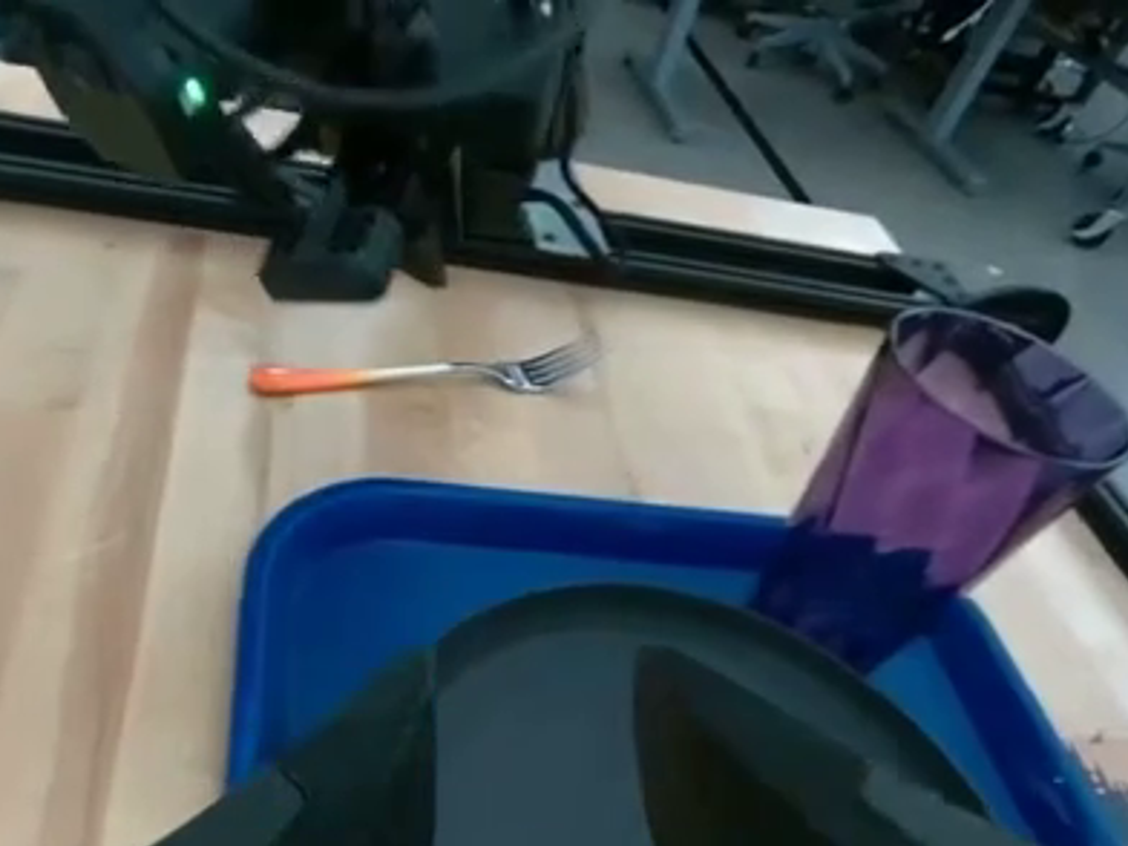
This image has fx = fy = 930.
The fork at pixel 530,375 and the orange handle at pixel 274,378 sit about 14.7 cm from each other.
Taking its longest dimension, the cup measures about 14.7 cm.
The fork is at a depth of 52.9 cm.
Of the orange handle and the cup, the lower depth value goes to the cup.
